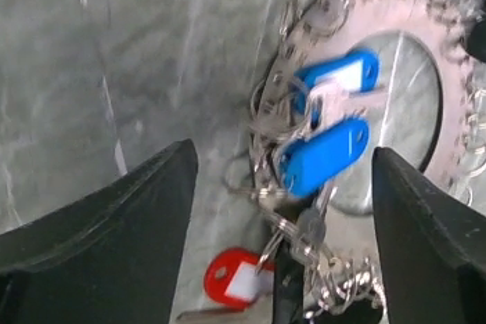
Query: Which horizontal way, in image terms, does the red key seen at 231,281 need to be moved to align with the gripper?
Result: right
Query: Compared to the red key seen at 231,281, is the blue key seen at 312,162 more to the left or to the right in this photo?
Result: right
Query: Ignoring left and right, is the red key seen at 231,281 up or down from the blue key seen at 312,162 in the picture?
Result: down
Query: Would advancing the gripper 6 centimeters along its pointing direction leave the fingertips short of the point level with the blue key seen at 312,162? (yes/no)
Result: no
